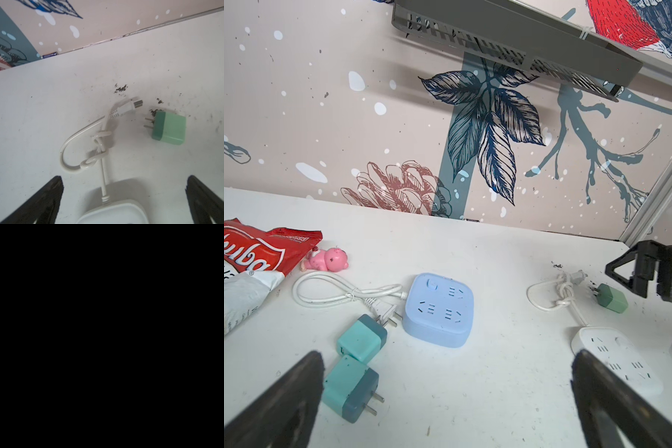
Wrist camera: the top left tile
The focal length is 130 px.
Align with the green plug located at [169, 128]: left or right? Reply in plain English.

Right, no doubt.

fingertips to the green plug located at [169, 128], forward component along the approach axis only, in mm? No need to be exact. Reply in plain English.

Roughly 94 mm.

